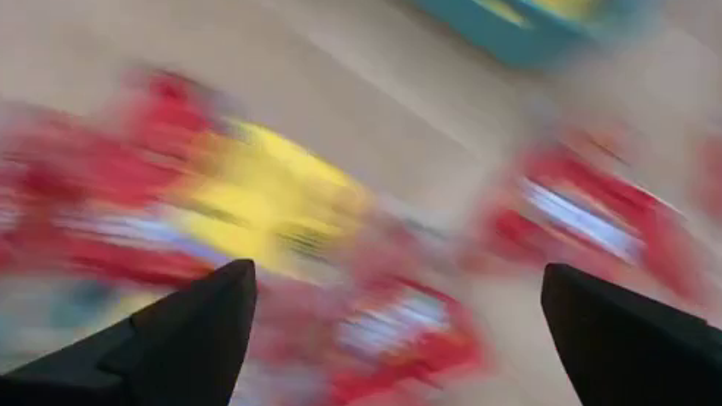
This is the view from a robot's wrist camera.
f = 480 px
If I'm looking through this camera, how far away is point 668,399?
a: 195 millimetres
b: 71 millimetres
c: 117 millimetres
d: 42 millimetres
b
If I'm looking through this camera, how far away is point 97,25?
a: 394 millimetres
b: 557 millimetres
c: 197 millimetres
d: 278 millimetres
d
If I'm looking through this camera, how far away is point 94,276?
a: 403 millimetres
b: 238 millimetres
b
If I'm looking through this camera, how far away is point 223,112?
a: 100 millimetres
b: 269 millimetres
c: 61 millimetres
d: 164 millimetres
b
